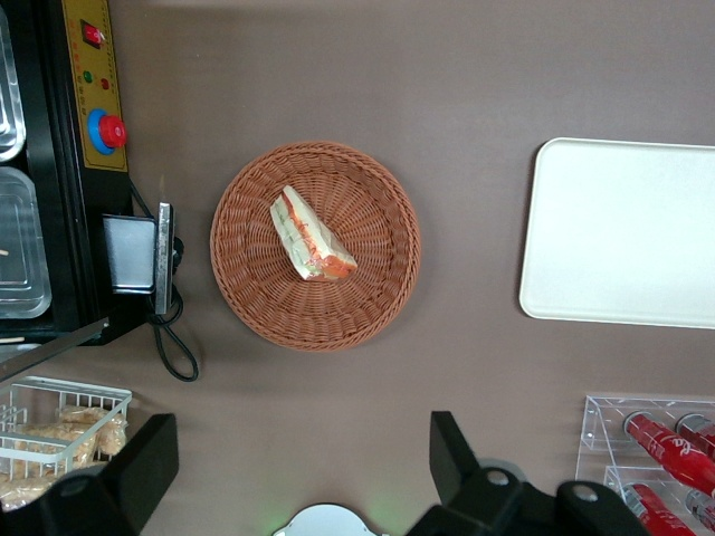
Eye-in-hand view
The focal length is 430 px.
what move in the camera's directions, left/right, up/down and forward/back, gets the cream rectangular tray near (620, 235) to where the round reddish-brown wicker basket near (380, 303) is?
left 35.7 centimetres, down 10.0 centimetres, back 0.6 centimetres

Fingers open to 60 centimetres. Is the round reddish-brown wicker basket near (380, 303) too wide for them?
no

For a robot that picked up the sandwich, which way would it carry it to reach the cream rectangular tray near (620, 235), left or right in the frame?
right

